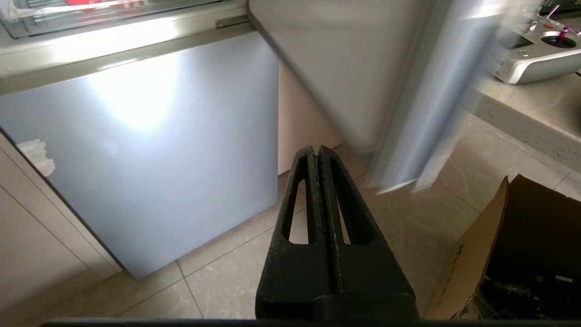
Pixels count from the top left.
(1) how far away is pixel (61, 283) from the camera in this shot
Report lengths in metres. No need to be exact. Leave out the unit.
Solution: 0.97
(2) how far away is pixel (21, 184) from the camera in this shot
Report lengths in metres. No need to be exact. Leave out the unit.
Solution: 0.70
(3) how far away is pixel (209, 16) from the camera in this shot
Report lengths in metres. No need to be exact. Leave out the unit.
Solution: 0.71
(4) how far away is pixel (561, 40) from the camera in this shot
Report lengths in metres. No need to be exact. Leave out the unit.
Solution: 0.47
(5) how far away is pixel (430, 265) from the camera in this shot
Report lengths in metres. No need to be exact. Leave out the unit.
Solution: 1.18
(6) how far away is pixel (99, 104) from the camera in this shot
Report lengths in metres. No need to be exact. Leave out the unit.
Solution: 0.61
